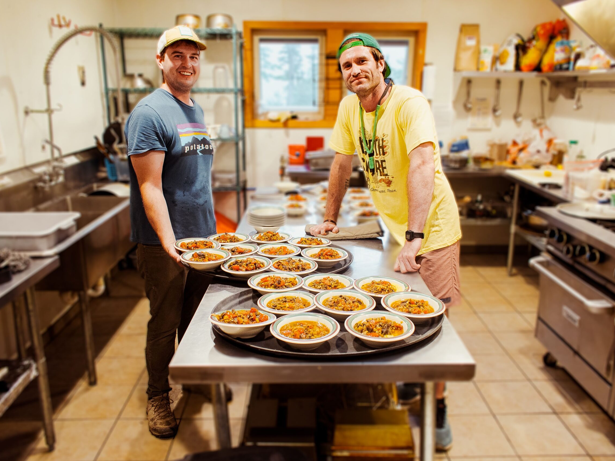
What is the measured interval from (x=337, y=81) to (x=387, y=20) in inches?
30.9

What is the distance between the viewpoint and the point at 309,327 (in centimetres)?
100

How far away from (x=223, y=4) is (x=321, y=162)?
191 centimetres

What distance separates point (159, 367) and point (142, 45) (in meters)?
4.68

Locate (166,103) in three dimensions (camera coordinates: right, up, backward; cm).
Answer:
(-25, 22, -85)

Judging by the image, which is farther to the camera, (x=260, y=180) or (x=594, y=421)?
(x=260, y=180)

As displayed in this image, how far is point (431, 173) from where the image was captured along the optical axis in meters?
1.36

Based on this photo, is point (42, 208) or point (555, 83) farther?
point (555, 83)

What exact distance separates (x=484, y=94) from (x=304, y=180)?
226cm

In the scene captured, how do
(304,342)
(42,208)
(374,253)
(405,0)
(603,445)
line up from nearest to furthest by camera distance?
(304,342)
(374,253)
(603,445)
(42,208)
(405,0)

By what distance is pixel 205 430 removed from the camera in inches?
102

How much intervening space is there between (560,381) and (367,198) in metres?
1.71

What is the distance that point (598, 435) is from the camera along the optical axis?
102 inches

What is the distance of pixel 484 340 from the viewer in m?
3.57

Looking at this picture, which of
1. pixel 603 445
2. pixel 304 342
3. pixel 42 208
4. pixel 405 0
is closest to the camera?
pixel 304 342

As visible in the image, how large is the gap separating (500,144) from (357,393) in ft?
12.1

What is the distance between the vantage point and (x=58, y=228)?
7.31ft

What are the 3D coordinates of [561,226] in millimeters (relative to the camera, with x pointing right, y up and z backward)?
(1510, 21, -2899)

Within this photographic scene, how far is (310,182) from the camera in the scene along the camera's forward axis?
4.66 meters

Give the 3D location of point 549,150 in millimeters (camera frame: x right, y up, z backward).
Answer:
(2488, 819, -5009)

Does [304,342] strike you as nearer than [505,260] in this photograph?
Yes

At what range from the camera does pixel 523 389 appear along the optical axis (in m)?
2.99

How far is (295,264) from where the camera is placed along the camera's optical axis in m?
1.26
